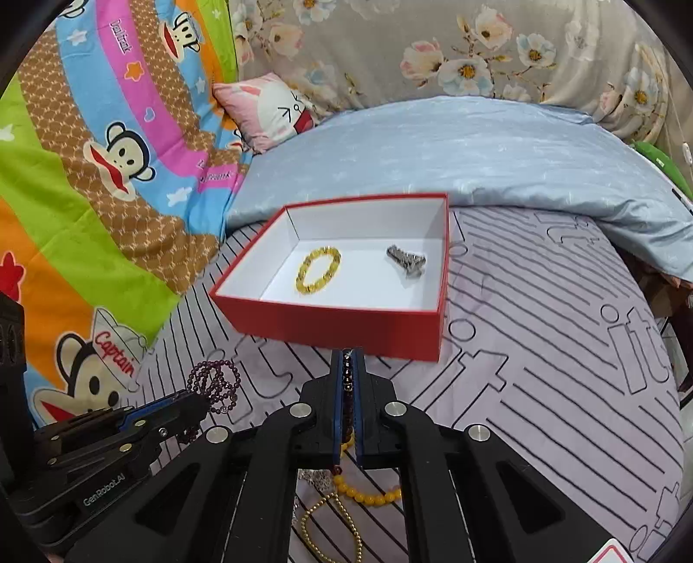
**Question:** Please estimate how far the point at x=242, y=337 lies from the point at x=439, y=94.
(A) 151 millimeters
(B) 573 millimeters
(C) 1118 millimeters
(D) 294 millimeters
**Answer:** C

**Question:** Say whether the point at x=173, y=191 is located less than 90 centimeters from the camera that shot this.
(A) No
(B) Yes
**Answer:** B

